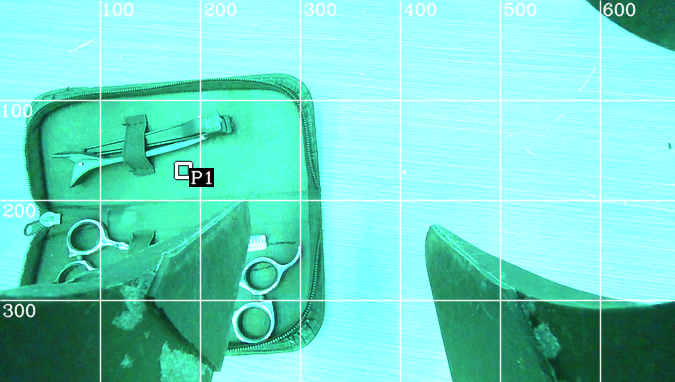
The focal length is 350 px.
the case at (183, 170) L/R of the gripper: left
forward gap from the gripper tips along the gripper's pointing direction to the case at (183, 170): 9.2 centimetres
